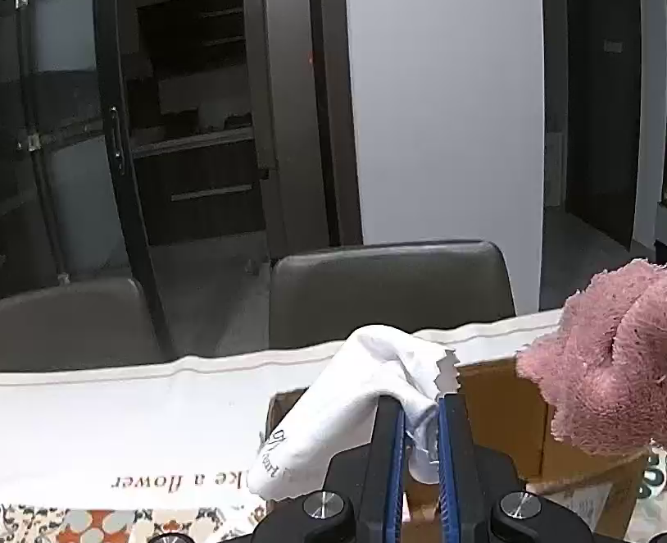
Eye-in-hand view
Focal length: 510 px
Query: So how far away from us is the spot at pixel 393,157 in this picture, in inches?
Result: 56.8 in.
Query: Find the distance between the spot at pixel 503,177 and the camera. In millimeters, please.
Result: 1469 mm.
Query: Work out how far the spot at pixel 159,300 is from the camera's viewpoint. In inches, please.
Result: 67.1 in.
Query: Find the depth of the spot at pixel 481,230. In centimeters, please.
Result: 153.4 cm.
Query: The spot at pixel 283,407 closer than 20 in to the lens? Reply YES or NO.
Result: YES.
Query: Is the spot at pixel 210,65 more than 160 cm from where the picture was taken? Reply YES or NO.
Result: YES.
